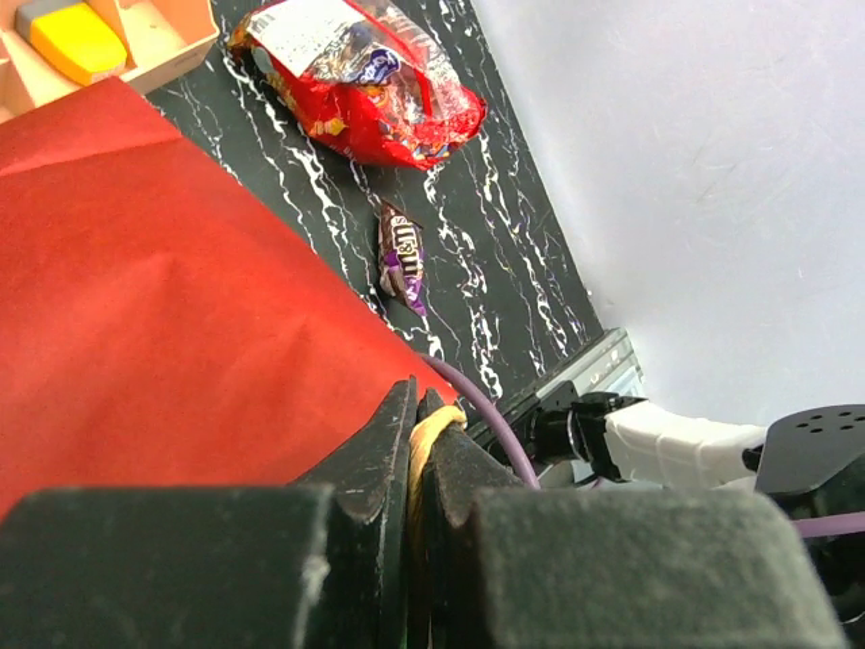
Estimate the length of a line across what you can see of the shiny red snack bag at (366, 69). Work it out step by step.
Physical size ≈ 15.0 cm
Opposite edges: (304, 128), (415, 24)
Size in pixels = √((415 − 304)² + (128 − 24)²) = 152 px
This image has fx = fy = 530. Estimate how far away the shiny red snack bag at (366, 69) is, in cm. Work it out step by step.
Depth = focal length × physical size ÷ size in pixels = 530 × 15.0 ÷ 152 = 52.3 cm
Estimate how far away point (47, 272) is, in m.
0.187
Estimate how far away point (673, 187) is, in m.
0.710
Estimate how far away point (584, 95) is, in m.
0.750
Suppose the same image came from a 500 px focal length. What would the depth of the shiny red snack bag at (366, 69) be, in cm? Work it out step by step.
Depth = focal length × physical size ÷ size in pixels = 500 × 15.0 ÷ 152 = 49.3 cm
